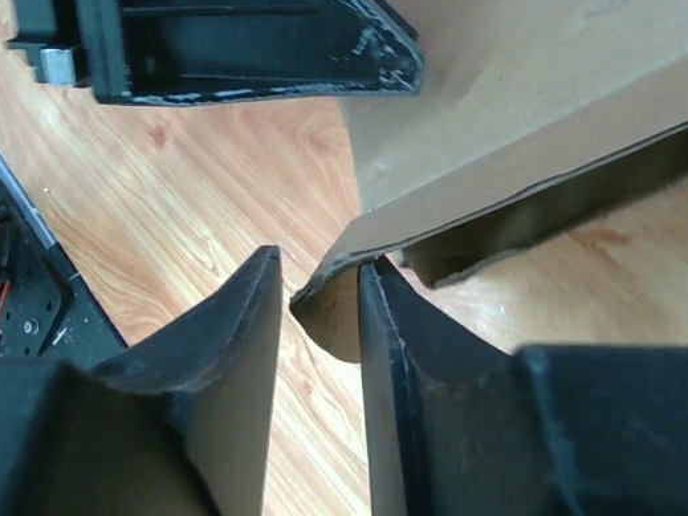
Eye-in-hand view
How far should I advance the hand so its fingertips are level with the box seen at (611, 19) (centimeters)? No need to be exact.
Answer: That'd be 6 cm.
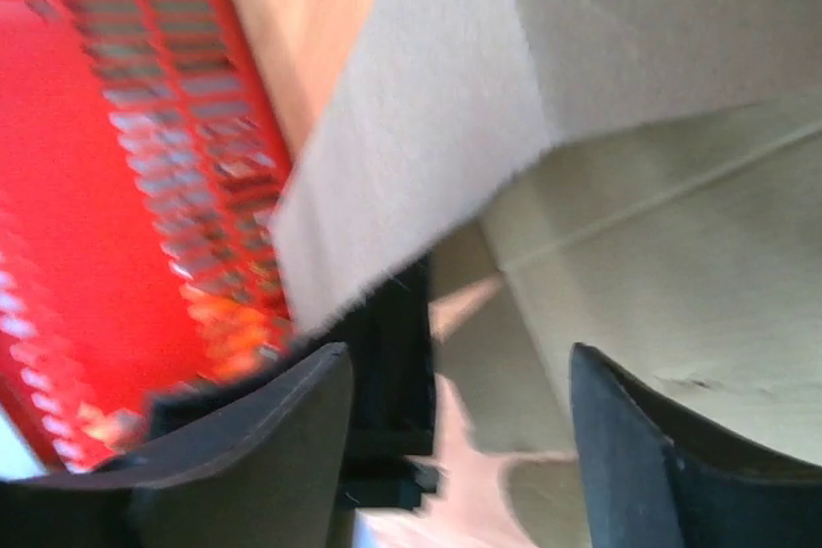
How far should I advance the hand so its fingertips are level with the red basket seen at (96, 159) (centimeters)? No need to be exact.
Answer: That'd be 22 cm.
